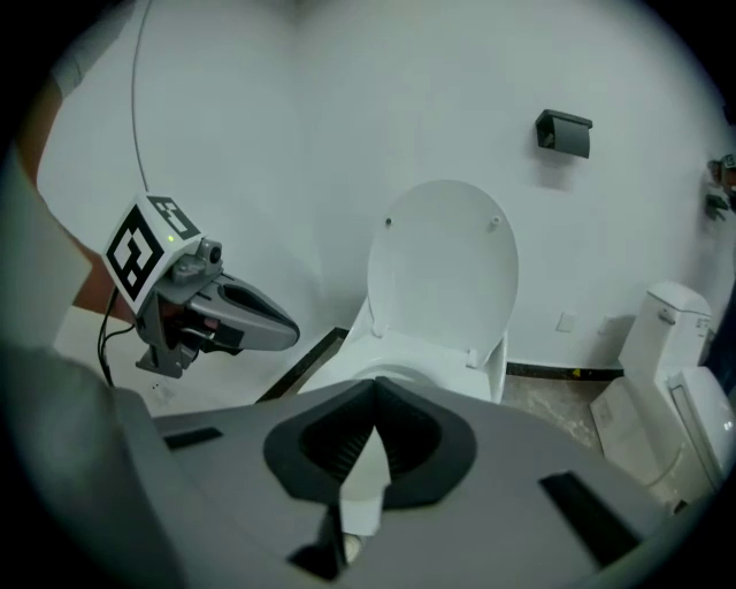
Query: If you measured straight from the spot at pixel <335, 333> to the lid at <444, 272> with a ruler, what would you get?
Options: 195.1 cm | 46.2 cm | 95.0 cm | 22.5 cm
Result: 95.0 cm
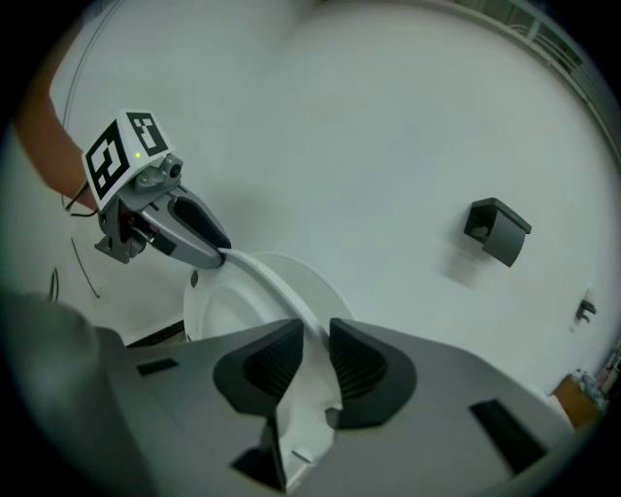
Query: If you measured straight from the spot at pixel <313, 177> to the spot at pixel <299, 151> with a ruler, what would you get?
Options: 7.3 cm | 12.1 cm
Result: 12.1 cm
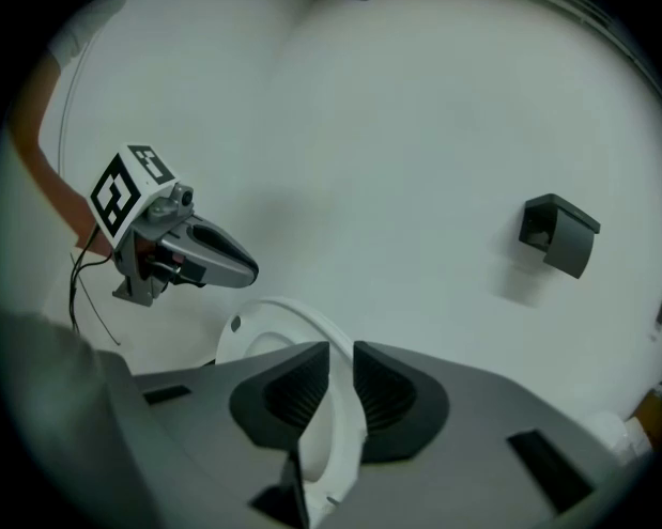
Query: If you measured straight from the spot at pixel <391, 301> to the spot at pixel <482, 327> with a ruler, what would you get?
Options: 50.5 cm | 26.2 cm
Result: 26.2 cm
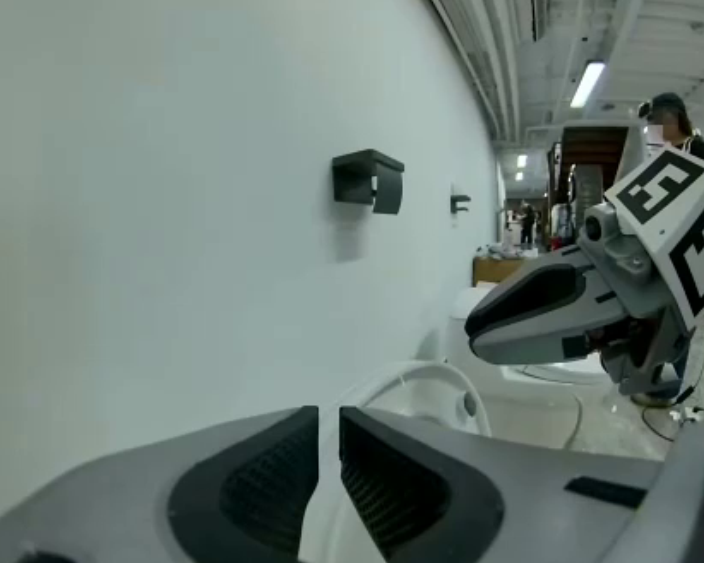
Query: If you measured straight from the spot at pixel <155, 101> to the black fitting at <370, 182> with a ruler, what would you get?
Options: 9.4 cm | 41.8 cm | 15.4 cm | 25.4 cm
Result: 41.8 cm
